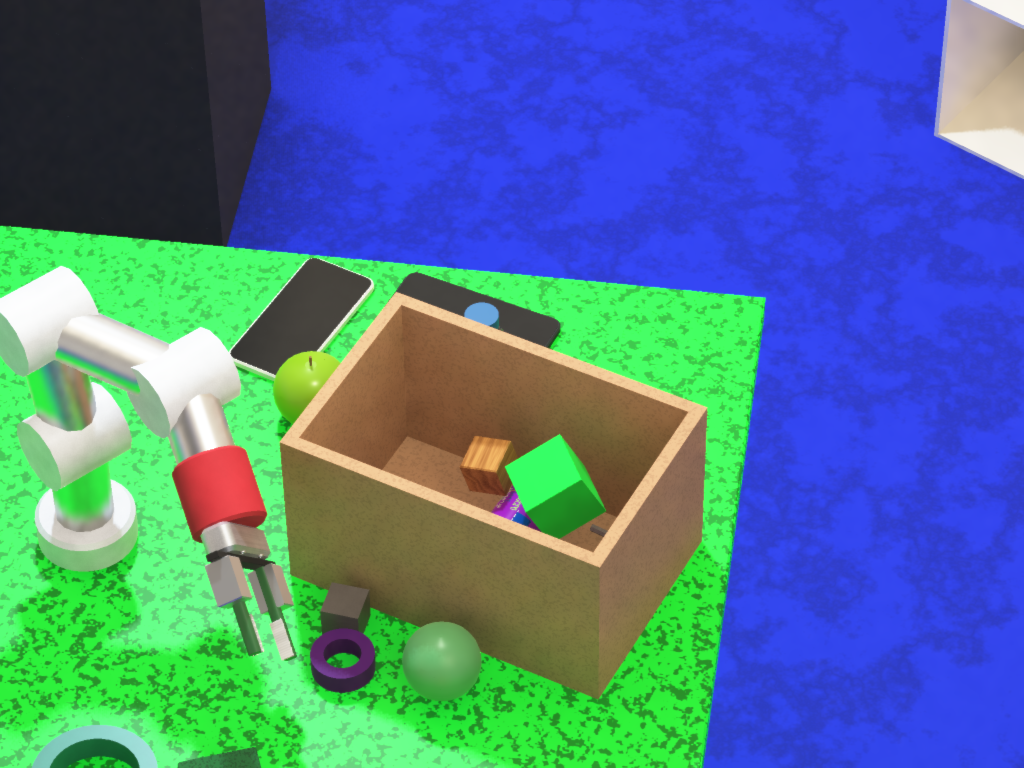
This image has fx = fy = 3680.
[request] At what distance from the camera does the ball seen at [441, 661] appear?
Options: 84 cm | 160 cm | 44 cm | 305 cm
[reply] 305 cm
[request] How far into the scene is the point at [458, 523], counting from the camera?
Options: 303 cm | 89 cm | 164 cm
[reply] 303 cm
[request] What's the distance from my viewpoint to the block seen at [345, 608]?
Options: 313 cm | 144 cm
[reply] 313 cm
